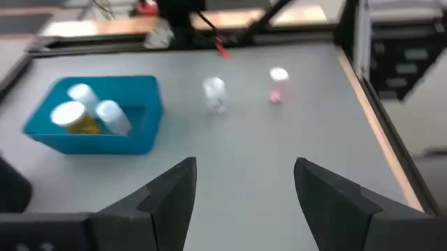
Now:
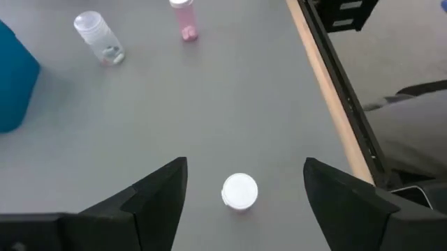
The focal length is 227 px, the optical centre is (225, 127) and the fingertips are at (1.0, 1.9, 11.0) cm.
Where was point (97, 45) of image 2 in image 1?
[213, 100]
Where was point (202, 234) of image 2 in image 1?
out of view
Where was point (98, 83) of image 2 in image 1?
[206, 126]
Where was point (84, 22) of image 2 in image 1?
[210, 85]
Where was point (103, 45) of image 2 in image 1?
[215, 99]
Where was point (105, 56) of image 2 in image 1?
[212, 106]
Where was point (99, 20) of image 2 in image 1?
[220, 84]
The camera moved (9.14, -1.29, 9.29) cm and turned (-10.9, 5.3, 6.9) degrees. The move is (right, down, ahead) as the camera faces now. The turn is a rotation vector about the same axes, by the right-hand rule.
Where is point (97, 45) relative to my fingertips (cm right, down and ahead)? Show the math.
In image 1: (213, 100)
Lens distortion: small
Without the rotation = (213, 100) rotated by (10.9, -5.3, -6.9) degrees = (185, 57)
Disparity in x = 185 - 97 = 88 px
Pixels from centre = 185 - 225 = -40 px
Depth = (focal length × move right - pixels from centre × move ahead) / disparity = (227 × 9.14 - (-40) × 9.29) / 88 = (2074.78 - (-371.6)) / 88 = 2446.38 / 88 = 27.8 cm
Right of the camera ≈ -15.9 cm
Down from the camera ≈ -10.1 cm
From the fingertips = (right, down, depth) - fingertips = (-15.9, -10.1, 27.8) - (1.0, 1.9, 11.0) = (-16.9, -12.0, 16.8) cm
Between the fingers? no
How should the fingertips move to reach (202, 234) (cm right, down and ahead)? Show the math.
In image 1: out of view, so can't triangulate
Depth by eye ≈ 21.2 cm
Right of the camera = (x - centre x) × depth / focal length = (202 - 225) × 21.2 / 227 = -2.1 cm
Down from the camera = (y - centre y) × depth / focal length = (234 - 127) × 21.2 / 227 = 10.0 cm
From the fingertips = (right, down, depth) - fingertips = (-2.1, 10.0, 21.2) - (1.0, 1.9, 11.0) = (-3.1, 8.1, 10.2) cm
Between the fingers? no
